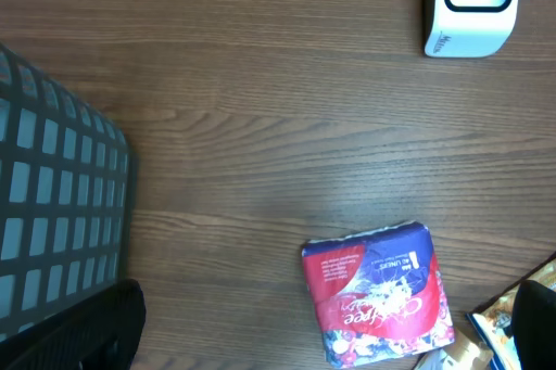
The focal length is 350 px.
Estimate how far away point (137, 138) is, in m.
0.428
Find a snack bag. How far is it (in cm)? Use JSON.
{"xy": [370, 268], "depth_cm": 35.2}
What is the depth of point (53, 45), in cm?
44.5
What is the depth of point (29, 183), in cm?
23.7
